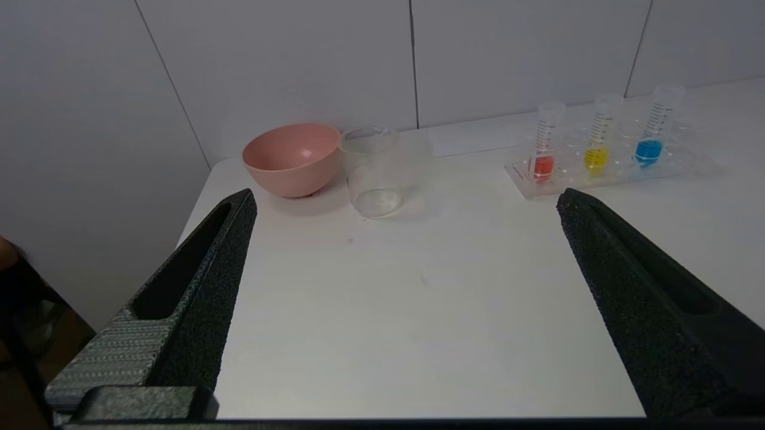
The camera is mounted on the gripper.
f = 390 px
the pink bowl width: 14.1 centimeters
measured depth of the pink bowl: 62.6 centimeters
